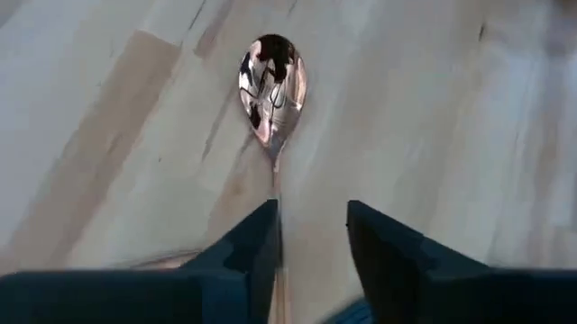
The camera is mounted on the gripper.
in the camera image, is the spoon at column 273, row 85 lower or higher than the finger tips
higher

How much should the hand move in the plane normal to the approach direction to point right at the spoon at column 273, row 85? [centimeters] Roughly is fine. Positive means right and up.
(-2, 4)

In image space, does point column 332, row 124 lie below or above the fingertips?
above

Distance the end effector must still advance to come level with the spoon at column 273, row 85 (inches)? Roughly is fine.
3

